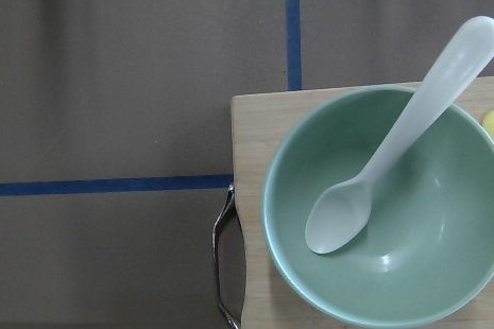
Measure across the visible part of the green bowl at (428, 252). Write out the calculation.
Real size ≈ 13.3 cm
Edge pixels: (387, 87), (387, 328)
Size in the image = 328 − 87 = 241 px
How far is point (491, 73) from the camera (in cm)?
35.2
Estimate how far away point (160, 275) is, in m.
0.366
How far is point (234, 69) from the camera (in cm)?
36.6
